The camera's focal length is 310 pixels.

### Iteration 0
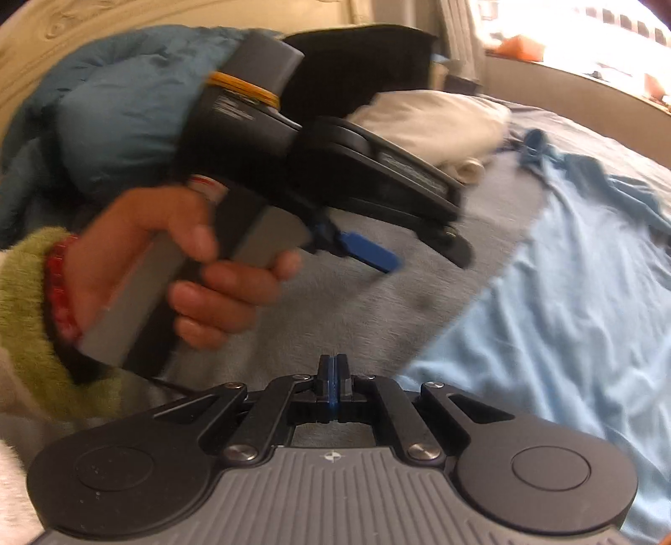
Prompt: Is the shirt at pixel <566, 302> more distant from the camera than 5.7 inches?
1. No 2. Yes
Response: 2.

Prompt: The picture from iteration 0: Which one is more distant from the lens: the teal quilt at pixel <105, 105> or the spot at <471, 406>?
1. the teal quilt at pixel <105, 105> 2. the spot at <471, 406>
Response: 1.

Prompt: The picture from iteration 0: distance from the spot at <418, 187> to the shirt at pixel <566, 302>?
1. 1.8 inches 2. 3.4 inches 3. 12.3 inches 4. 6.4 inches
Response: 4.


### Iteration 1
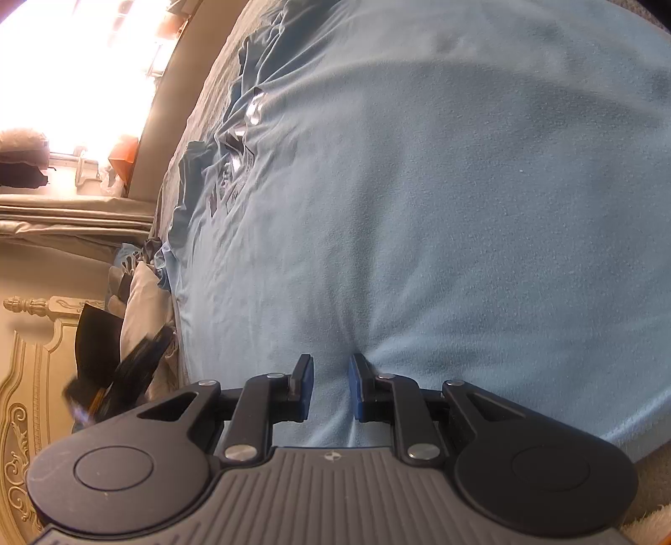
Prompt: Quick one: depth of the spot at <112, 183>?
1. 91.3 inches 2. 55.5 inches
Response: 2.

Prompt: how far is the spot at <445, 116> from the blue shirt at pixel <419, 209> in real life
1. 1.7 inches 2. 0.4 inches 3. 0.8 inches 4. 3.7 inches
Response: 1.

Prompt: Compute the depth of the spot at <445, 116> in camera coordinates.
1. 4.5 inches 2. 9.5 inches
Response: 1.

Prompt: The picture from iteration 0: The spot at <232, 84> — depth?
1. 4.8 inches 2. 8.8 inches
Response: 1.

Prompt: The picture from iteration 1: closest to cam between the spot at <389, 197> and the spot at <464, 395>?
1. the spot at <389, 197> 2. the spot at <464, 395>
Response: 2.

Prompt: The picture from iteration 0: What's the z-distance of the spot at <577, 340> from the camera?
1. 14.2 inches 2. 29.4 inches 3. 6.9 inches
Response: 3.

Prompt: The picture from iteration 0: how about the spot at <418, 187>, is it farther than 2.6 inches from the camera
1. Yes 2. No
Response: 1.

